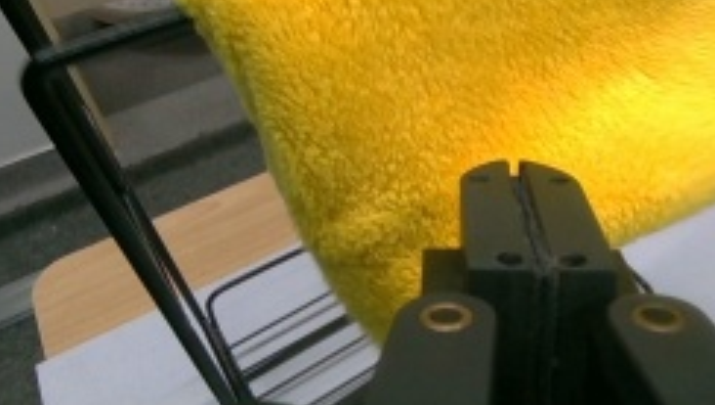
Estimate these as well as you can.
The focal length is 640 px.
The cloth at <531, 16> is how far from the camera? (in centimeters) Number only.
13.9
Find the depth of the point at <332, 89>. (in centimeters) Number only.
13.1
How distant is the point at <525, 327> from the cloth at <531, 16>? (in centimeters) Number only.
8.6
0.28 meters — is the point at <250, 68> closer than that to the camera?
yes
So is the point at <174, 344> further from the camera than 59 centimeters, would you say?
no
